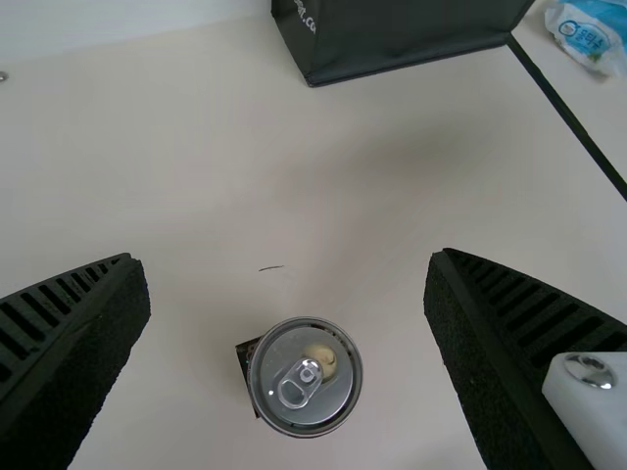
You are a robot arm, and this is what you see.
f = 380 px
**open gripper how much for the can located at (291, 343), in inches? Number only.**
2.2

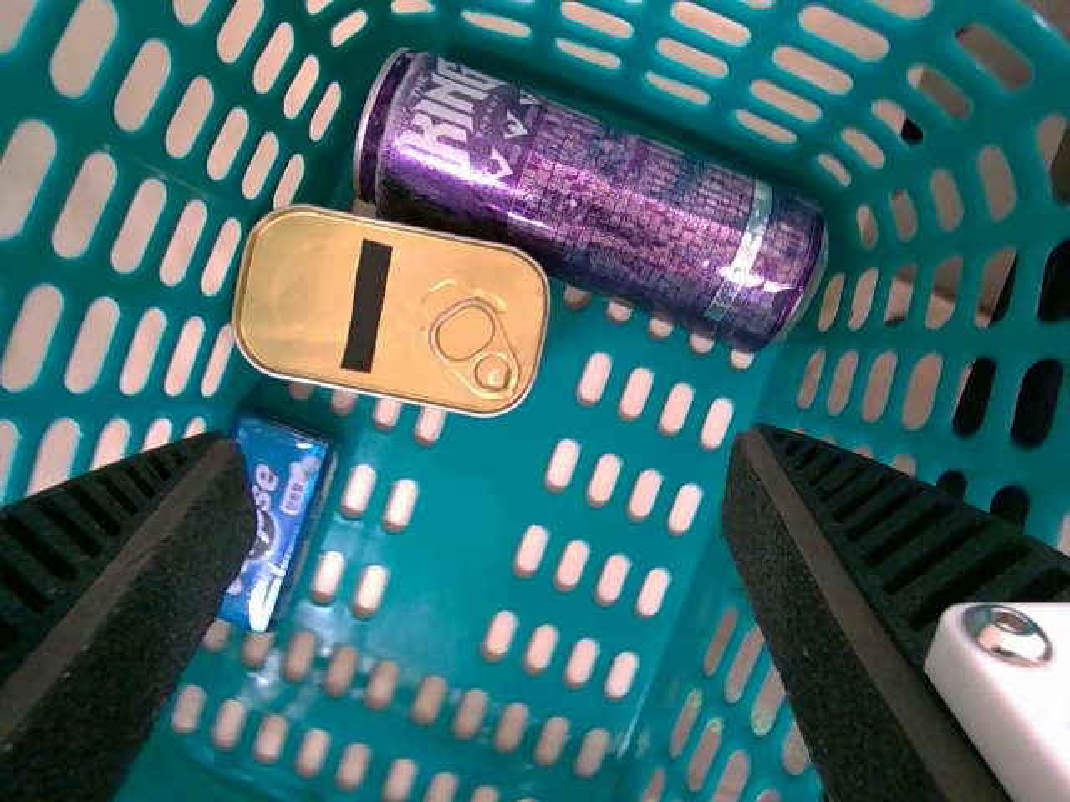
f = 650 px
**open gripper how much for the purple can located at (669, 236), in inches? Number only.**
2.0

